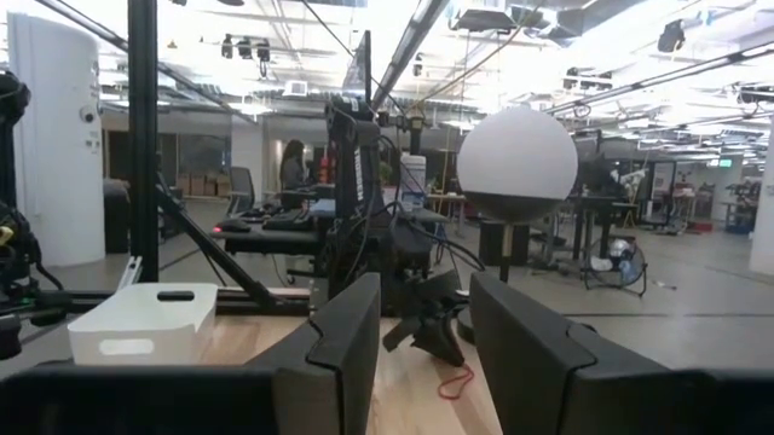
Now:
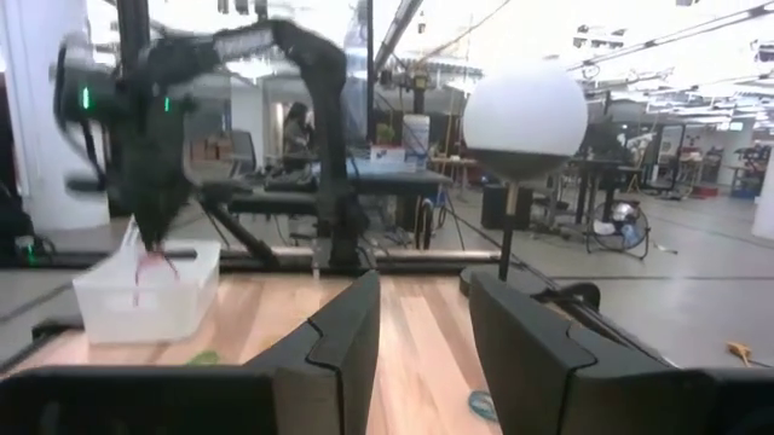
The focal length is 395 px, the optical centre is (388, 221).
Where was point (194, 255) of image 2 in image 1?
[191, 297]
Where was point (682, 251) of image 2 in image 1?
[681, 287]
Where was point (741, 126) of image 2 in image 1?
[730, 163]
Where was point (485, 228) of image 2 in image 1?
[482, 265]
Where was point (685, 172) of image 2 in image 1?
[679, 207]
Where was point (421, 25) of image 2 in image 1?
[417, 68]
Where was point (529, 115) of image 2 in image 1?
[520, 160]
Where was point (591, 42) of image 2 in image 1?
[581, 84]
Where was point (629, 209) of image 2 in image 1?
[625, 245]
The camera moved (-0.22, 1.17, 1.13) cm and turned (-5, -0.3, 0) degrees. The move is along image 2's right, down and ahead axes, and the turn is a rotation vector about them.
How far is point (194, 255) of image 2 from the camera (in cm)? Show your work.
Match in image 1: (191, 297)
Lens distortion: small
With the camera's turn undone = (191, 297) rotated by (5, 0.3, 0) degrees = (196, 262)
Parallax in y = 262 - 255 = 7 px, too small to triangulate
Depth ≈ 64.9 cm
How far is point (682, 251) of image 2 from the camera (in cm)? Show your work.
Match in image 1: (681, 287)
Lens distortion: small
With the camera's turn undone = (681, 287) rotated by (5, 0.3, 0) degrees = (681, 252)
Parallax in x = 681 - 682 = -1 px, too small to triangulate
Depth ≈ 451.5 cm
